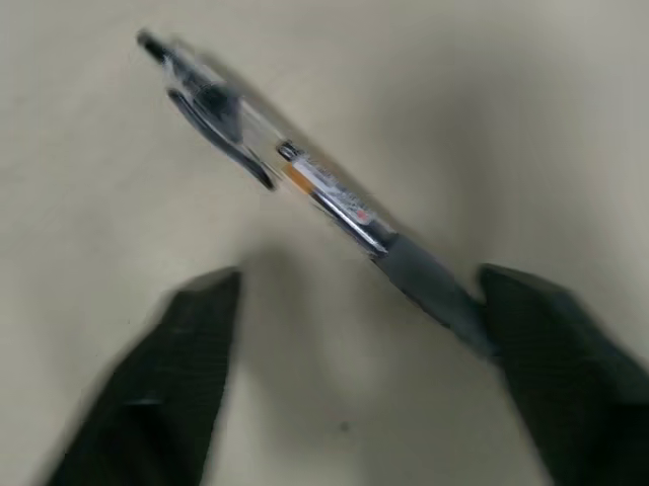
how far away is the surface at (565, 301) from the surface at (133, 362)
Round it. 3 in
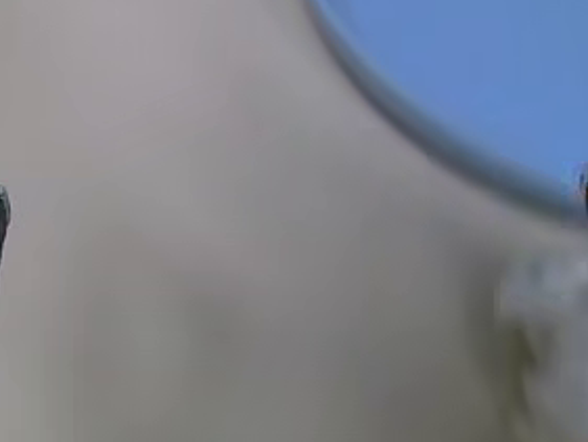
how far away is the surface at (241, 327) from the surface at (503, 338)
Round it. 2 in
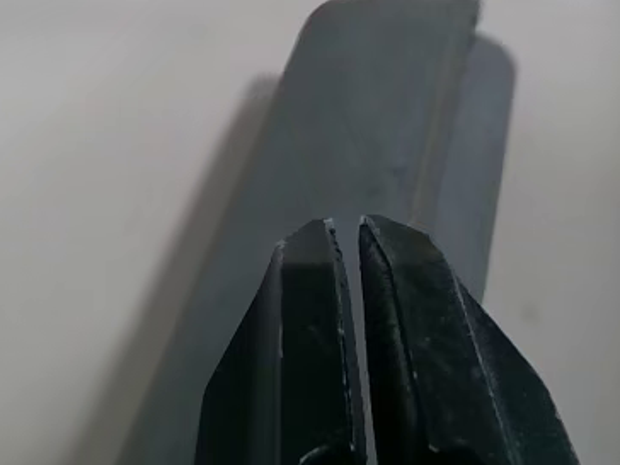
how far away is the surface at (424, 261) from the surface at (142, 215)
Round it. 5 in
